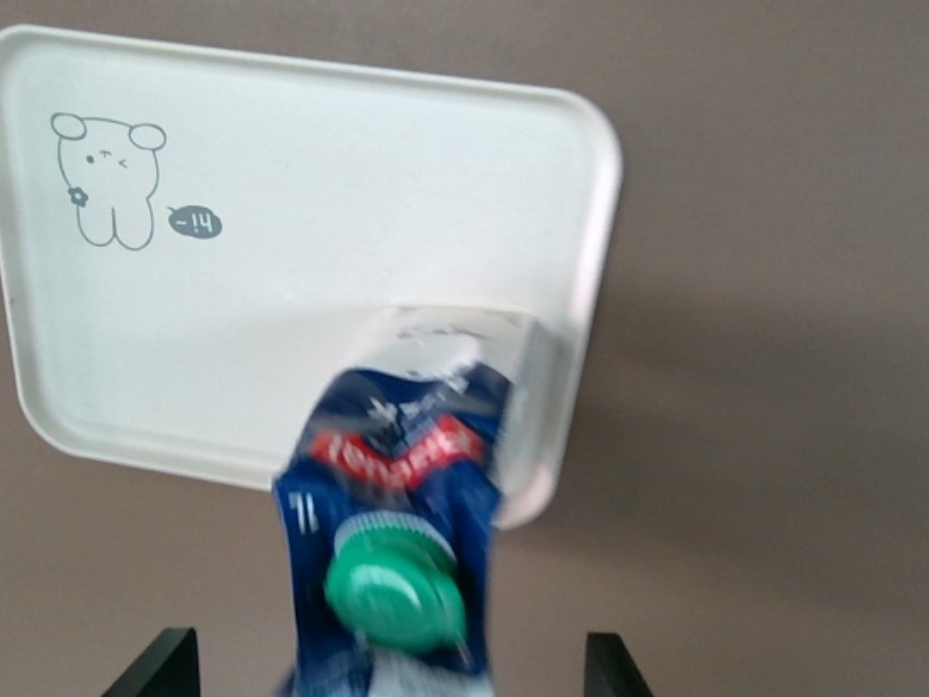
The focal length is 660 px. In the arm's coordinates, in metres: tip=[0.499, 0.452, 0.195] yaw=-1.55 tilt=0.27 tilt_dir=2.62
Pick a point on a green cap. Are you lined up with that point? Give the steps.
Green cap: pixel (391, 587)
Going straight down, the gripper lands at: (399, 650)
Gap right in the image ~ 0.000 m
Gap up in the image ~ 0.022 m
Image right, in the arm's axes = (cos(yaw), sin(yaw)) = (cos(-1.55), sin(-1.55)) = (0.021, -1.000)
Image up, in the arm's axes = (-sin(yaw), cos(yaw)) = (1.000, 0.021)
Move = gap right * image right + gap up * image up = 0.000 * (0.021, -1.000) + 0.022 * (1.000, 0.021) = (0.022, 0.000) m
Goal = tip + move = (0.499, 0.452) + (0.022, 0.000) = (0.521, 0.452) m
Length of the move = sqrt(0.022**2 + 0.000**2) = 0.022 m
Lined up (within 0.02 m)? 0.022 >= 0.02, so no
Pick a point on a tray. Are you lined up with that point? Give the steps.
Tray: pixel (213, 213)
Going straight down, the gripper lands at: (399, 650)
Gap right in the image ~ -0.132 m
Gap up in the image ~ 0.094 m
Image right, in the arm's axes = (cos(yaw), sin(yaw)) = (cos(-1.55), sin(-1.55)) = (0.021, -1.000)
Image up, in the arm's axes = (-sin(yaw), cos(yaw)) = (1.000, 0.021)
Move = gap right * image right + gap up * image up = -0.132 * (0.021, -1.000) + 0.094 * (1.000, 0.021) = (0.091, 0.134) m
Goal = tip + move = (0.499, 0.452) + (0.091, 0.134) = (0.590, 0.586) m
Length of the move = sqrt(0.091**2 + 0.134**2) = 0.162 m
Lined up (within 0.02 m)? 0.162 >= 0.02, so no
